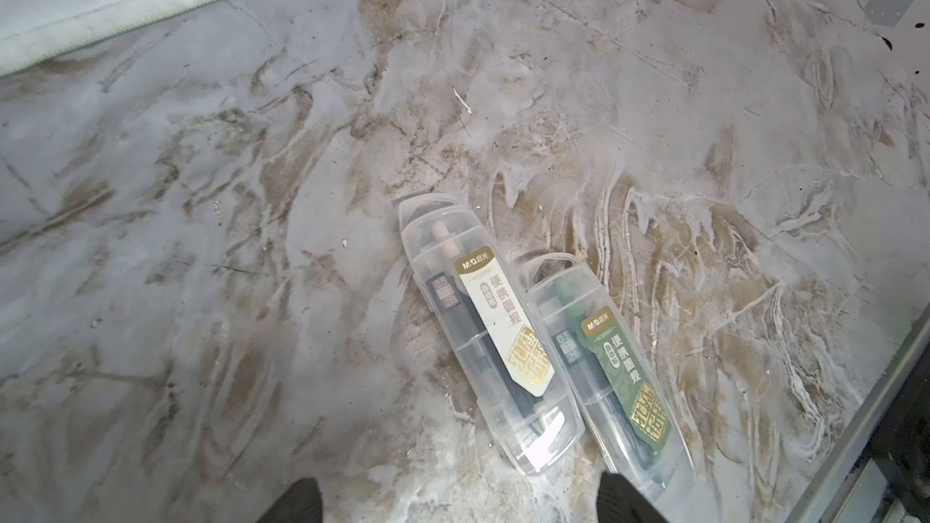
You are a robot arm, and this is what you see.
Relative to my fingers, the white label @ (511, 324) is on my right.
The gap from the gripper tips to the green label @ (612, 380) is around thirteen centimetres.
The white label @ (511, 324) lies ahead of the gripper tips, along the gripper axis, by nine centimetres.
